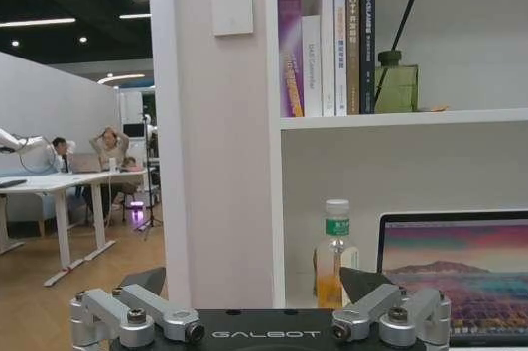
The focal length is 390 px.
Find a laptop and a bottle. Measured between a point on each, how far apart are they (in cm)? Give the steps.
Laptop: at (80, 163), depth: about 421.5 cm
Bottle: at (336, 252), depth: about 65.6 cm
Offset in the image plane: about 184.3 cm
Depth offset = 421.5 - 65.6 = 355.9 cm
Distance = sqrt(offset in the image plane^2 + depth offset^2) = sqrt(184.3^2 + 355.9^2) = 400.8 cm
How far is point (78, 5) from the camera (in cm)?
563.3
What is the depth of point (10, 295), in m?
2.661
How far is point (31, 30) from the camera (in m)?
5.801
